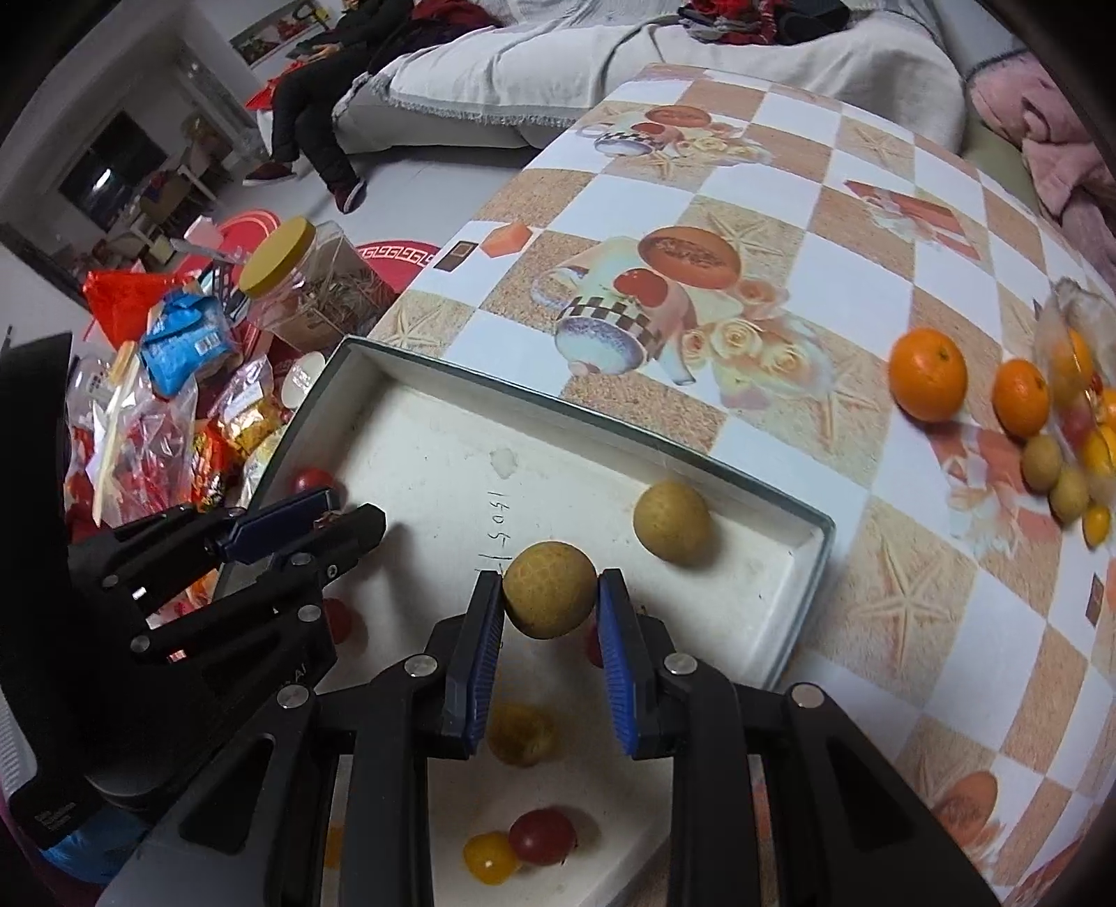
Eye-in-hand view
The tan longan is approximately 25 mm in width.
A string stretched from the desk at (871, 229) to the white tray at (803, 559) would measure 200 mm.
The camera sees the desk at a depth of 160 mm.
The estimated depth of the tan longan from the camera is 107 mm.
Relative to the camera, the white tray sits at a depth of 119 mm.
